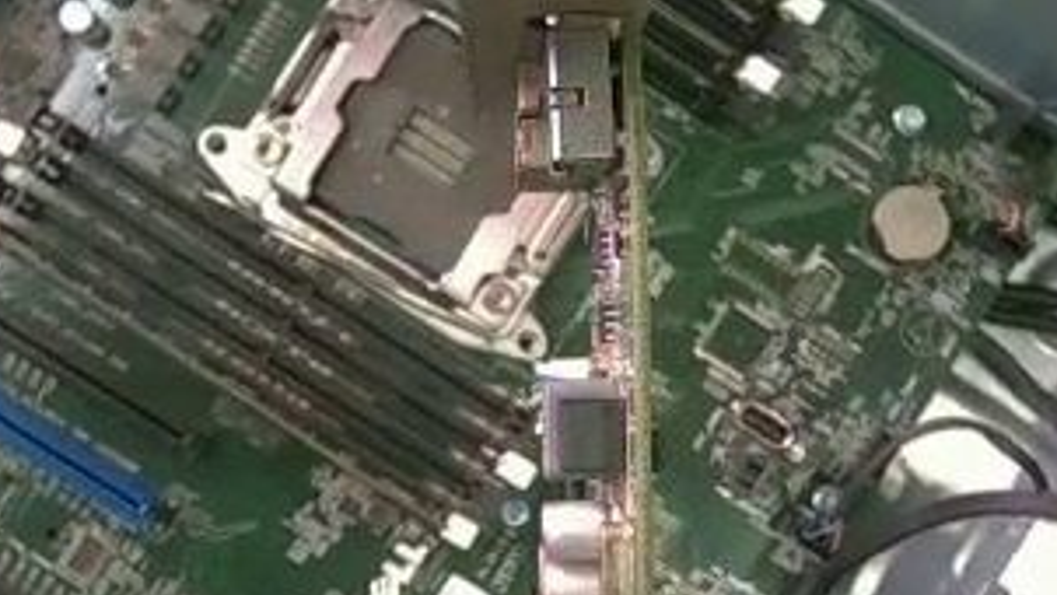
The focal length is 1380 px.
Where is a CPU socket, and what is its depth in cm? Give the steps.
Location: (362, 169)
Opposite edges: (290, 62), (567, 241)
Size in the image = √((567 - 290)² + (241 - 62)²) = 330 px
Actual size ≈ 8.3 cm
Depth = focal length × actual size / size in the image = 1380 × 8.3 / 330 = 34.7 cm
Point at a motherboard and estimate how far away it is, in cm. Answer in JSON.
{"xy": [54, 502], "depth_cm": 35.3}
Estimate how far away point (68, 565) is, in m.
0.353
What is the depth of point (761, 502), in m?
0.359
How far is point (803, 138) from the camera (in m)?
0.357
